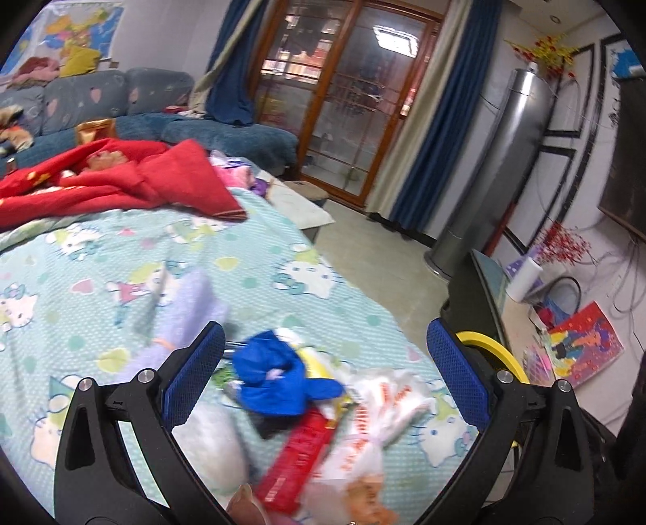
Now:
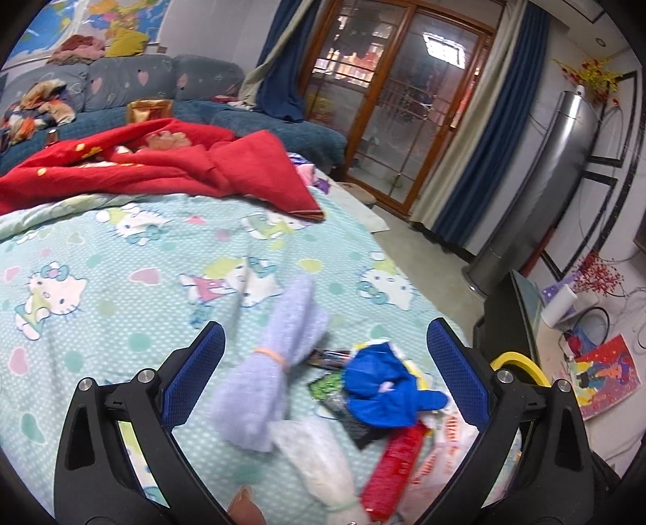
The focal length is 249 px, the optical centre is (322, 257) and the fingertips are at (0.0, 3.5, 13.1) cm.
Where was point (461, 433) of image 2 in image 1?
[372, 424]
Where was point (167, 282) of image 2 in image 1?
[98, 290]
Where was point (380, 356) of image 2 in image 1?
[265, 343]
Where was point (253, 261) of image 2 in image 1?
[171, 264]
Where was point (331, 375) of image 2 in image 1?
[231, 364]
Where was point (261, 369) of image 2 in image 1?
[155, 356]
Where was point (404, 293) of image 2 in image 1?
[325, 282]
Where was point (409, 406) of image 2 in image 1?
[298, 394]
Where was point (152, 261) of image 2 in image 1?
[88, 273]
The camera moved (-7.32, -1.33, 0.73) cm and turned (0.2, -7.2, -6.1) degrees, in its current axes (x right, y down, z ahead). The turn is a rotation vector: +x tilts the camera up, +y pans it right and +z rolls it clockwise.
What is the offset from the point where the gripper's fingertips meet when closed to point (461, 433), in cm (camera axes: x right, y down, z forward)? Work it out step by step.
Same point in image 1: (372, 424)
Lens distortion: too large to triangulate
Depth: about 14.6 cm
Right of the camera: about 11.7 cm
Down from the camera: about 14.9 cm
From the fingertips = (right, down, depth) - fingertips = (11.7, 14.9, 14.6) - (0.0, 3.5, 13.1) = (11.7, 11.4, 1.5) cm
Would the fingertips close on that exact spot? no
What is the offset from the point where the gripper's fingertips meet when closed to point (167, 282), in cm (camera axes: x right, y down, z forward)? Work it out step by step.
Same point in image 1: (98, 290)
Lens distortion: too large to triangulate
Depth: about 22.1 cm
Right of the camera: about -16.1 cm
Down from the camera: about 2.6 cm
From the fingertips = (right, down, depth) - fingertips = (-16.1, 2.6, 22.1) - (0.0, 3.5, 13.1) = (-16.1, -0.9, 9.0) cm
Would the fingertips close on that exact spot? no
